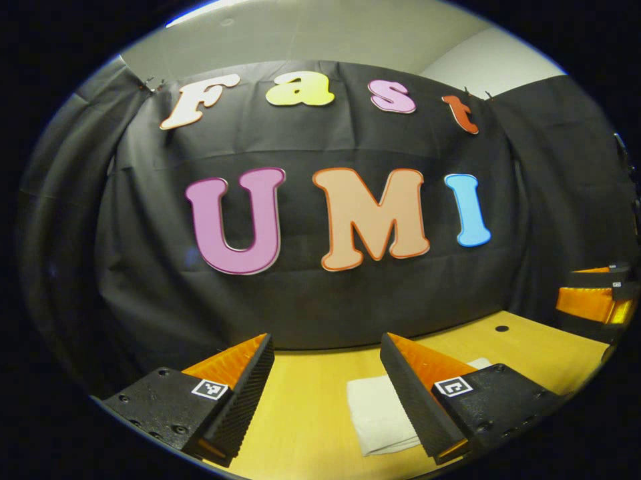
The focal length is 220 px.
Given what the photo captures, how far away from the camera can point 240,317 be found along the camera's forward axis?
56.9 centimetres

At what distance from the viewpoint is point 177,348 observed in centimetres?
52.4

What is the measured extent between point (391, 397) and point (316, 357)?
0.29 meters

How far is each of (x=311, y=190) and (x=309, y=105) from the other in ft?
1.10

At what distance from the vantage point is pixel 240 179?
531mm

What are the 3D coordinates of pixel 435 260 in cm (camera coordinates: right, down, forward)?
(34.8, 6.9, 58.2)

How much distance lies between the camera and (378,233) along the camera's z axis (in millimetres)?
559

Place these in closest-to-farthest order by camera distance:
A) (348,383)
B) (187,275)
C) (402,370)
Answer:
(402,370) → (348,383) → (187,275)

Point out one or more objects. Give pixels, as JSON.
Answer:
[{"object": "trousers", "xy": [376, 413]}]

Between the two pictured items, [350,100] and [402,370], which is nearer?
[402,370]

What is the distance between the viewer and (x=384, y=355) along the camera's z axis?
12.6 cm

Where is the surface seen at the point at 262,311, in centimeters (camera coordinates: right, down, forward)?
(-16.7, 23.3, 56.7)

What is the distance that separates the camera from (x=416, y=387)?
0.213 ft

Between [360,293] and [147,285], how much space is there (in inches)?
26.56

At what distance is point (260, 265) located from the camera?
54.4 cm

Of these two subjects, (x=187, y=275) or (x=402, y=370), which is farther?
(x=187, y=275)

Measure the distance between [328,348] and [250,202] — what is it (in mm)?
550

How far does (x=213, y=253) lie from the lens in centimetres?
53.8
